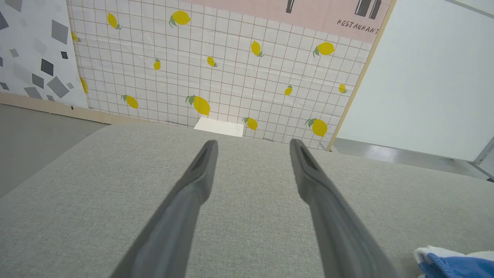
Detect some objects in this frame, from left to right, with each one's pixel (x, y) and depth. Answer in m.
- white board: [203, 123]; 0.898 m
- white board: [427, 86]; 0.985 m

